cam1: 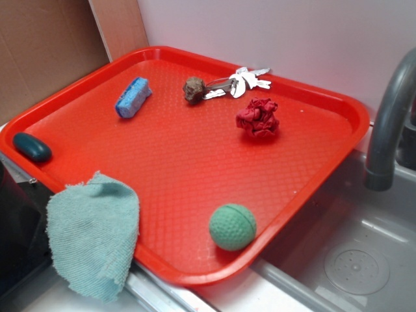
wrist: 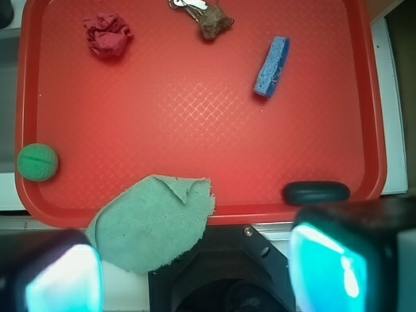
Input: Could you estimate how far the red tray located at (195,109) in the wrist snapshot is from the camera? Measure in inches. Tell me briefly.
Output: It's about 12.5 inches away.
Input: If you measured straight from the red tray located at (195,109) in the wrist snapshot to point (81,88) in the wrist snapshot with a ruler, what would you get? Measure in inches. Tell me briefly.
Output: Roughly 5.7 inches.
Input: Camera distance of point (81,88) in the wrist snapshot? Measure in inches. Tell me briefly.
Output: Looks like 12.4 inches.
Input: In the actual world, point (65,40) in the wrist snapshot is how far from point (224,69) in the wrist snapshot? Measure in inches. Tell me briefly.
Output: About 8.1 inches, straight-line.
